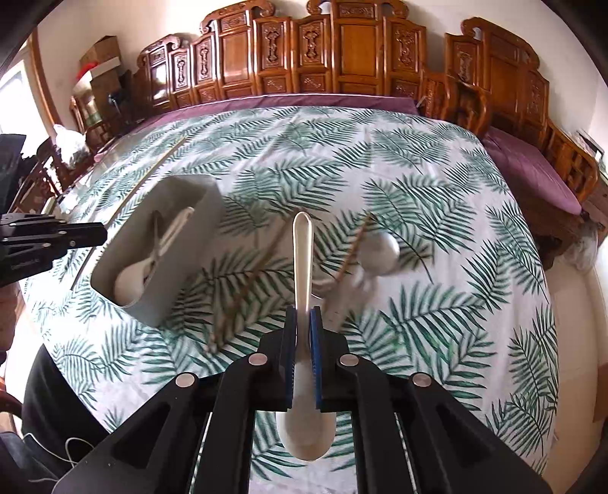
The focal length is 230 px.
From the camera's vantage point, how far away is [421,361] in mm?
182

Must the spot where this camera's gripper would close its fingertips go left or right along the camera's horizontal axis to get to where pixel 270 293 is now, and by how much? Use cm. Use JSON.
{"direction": "left", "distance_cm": 3.5}

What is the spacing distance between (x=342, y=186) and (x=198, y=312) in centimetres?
25.8

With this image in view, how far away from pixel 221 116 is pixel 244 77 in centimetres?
77.2

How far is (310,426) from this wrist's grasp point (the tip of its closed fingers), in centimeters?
5.9

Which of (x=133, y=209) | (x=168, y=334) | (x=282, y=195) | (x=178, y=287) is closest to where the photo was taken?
(x=168, y=334)

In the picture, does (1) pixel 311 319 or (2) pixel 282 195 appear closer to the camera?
(1) pixel 311 319

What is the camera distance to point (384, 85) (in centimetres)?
90.3

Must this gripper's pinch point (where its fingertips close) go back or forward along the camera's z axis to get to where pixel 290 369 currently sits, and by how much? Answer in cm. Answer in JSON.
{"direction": "back", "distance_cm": 5.3}

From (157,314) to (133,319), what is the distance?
0.06 meters

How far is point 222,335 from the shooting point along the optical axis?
8.51 inches

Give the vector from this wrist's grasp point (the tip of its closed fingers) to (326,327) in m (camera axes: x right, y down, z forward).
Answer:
(0.022, 0.030, 0.084)

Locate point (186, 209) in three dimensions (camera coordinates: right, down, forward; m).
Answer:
(-0.179, -0.073, 0.323)

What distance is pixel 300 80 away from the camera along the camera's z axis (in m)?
1.01

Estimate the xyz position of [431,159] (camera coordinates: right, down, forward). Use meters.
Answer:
(0.246, -0.185, 0.371)

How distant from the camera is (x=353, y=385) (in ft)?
0.23

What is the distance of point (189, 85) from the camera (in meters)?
1.14

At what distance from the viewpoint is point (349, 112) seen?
1.705 feet

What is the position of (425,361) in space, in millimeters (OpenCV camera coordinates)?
(115, 98, 181)

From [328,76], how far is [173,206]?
1115 mm

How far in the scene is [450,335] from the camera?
0.628 feet

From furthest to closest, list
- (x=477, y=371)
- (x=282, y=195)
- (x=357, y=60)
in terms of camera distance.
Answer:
1. (x=357, y=60)
2. (x=282, y=195)
3. (x=477, y=371)

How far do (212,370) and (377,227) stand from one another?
0.811 feet

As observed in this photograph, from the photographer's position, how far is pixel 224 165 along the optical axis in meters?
0.41

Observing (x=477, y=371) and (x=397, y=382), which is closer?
(x=397, y=382)

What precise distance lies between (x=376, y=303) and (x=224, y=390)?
0.19m

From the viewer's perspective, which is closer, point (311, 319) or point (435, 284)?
point (311, 319)
